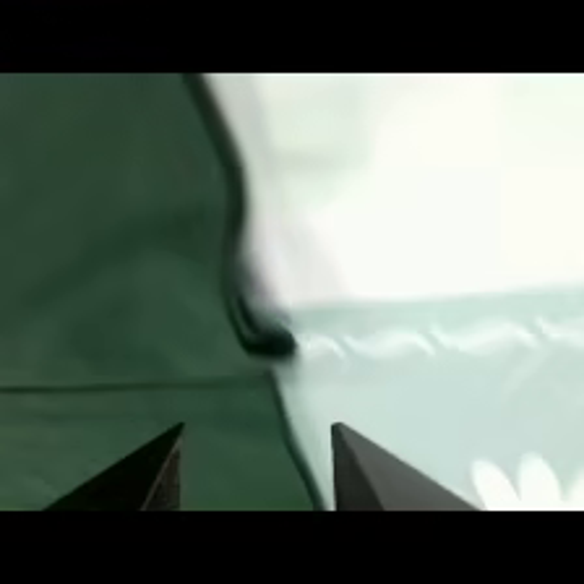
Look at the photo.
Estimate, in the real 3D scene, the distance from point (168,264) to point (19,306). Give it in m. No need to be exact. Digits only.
0.11
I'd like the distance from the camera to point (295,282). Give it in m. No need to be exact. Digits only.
0.25
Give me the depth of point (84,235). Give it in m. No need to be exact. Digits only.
0.29
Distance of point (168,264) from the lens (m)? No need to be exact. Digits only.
0.27
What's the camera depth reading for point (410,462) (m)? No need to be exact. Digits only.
0.26
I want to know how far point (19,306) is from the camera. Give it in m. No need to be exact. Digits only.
0.33
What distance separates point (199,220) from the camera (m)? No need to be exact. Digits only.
0.26
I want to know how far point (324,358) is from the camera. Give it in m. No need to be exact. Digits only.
0.26
